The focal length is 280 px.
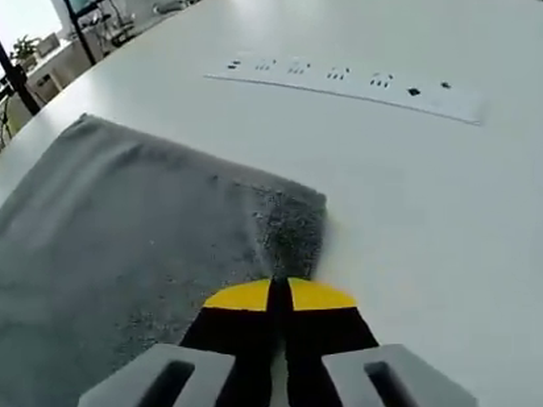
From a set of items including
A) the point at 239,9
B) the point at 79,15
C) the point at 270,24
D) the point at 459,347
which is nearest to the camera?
the point at 459,347

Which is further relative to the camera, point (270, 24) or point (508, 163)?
point (270, 24)

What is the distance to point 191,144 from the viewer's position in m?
0.220

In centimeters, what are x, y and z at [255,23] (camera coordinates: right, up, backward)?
(-2.8, 29.1, -38.4)

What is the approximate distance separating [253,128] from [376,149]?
96mm

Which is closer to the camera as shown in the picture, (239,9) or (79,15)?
(239,9)

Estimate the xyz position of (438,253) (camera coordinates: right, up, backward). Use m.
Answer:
(0.083, -0.029, -0.122)

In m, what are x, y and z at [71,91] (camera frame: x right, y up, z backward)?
(-0.430, 0.217, -0.446)

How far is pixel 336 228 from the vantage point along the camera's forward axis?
14.6 centimetres

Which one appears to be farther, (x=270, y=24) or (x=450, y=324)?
(x=270, y=24)

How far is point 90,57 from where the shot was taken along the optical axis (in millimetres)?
1313

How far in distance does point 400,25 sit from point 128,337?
16.29 inches

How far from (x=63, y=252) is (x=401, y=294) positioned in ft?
0.714

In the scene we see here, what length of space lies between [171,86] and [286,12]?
0.807ft

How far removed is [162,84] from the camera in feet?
1.021

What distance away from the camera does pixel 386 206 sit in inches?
5.75

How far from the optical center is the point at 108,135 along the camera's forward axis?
243 millimetres

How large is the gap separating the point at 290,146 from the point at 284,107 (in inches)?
1.96

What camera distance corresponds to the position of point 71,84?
19.08 inches

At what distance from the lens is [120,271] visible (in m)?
0.148

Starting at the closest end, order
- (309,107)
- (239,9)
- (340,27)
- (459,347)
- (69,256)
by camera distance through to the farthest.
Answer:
(459,347), (69,256), (309,107), (340,27), (239,9)

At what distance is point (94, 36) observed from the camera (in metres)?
1.507

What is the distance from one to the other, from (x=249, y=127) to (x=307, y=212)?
10.0 cm
